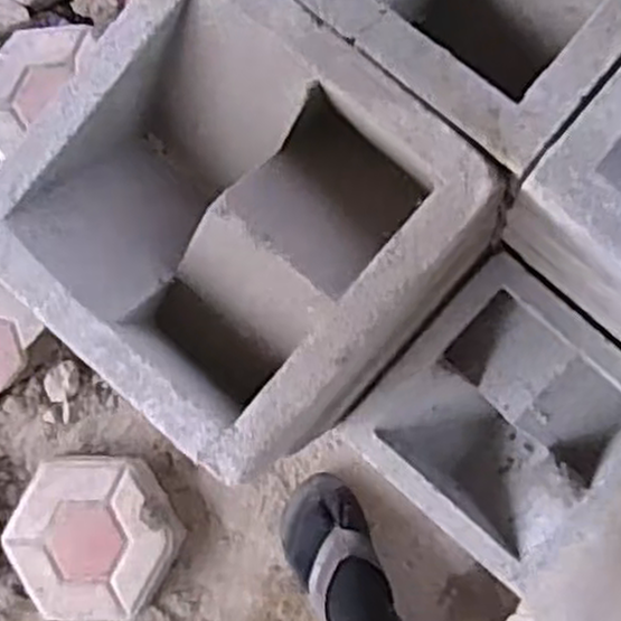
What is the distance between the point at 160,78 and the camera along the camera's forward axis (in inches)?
18.44

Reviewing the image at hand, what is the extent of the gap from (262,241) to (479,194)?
10.5 centimetres

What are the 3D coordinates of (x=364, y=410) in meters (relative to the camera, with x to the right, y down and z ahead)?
(0.043, 0.080, 0.696)

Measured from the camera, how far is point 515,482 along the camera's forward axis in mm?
714

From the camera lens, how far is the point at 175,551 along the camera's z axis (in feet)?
3.68

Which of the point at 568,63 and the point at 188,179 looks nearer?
the point at 568,63

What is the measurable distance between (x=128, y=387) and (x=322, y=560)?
0.70m

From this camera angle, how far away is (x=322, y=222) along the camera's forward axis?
437 millimetres

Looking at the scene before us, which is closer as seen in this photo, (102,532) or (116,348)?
(116,348)

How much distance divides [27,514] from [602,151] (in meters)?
0.92

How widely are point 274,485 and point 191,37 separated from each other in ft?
2.47

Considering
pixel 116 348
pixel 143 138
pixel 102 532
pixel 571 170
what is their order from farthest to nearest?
pixel 102 532
pixel 143 138
pixel 116 348
pixel 571 170

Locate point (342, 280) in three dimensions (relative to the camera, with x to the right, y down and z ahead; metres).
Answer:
(0.016, -0.014, 0.417)

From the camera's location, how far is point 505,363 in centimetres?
71.3

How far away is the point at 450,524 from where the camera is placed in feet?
2.29

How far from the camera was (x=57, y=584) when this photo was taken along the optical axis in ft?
3.54

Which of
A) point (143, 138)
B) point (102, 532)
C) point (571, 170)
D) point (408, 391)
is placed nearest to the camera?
point (571, 170)

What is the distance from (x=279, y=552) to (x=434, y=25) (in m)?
0.81

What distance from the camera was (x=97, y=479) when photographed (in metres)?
1.08

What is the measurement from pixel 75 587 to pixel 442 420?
59.7cm

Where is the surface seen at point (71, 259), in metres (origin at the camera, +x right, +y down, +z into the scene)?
(-0.122, -0.026, 0.443)

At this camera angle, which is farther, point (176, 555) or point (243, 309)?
point (176, 555)

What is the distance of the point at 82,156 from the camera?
0.46 meters
